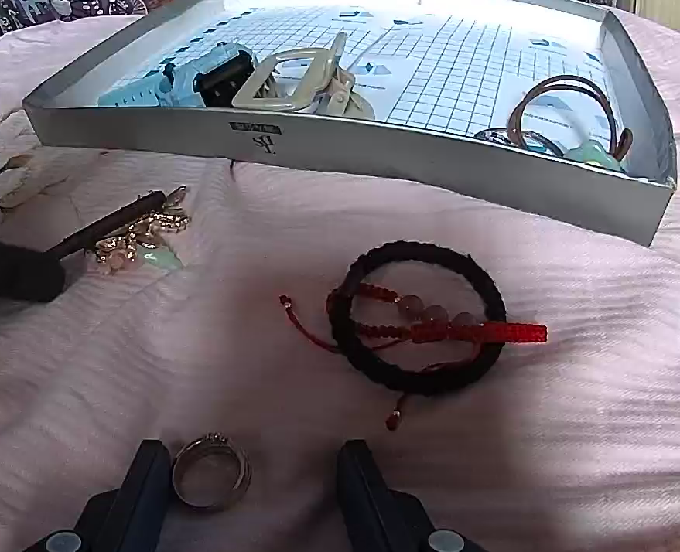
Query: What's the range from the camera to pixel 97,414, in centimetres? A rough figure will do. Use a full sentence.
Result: Pixel 97,414 has a depth from the camera of 11 cm.
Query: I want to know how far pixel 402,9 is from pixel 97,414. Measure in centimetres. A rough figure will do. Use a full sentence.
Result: The 3D distance between pixel 402,9 and pixel 97,414 comes to 36 cm.
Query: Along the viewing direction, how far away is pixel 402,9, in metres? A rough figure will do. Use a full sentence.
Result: From the lens, pixel 402,9 is about 0.34 m away.
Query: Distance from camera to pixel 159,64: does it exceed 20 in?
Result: no
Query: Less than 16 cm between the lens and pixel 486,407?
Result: yes
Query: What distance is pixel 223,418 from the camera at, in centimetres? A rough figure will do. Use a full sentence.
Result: From where the picture was taken, pixel 223,418 is about 12 cm away.
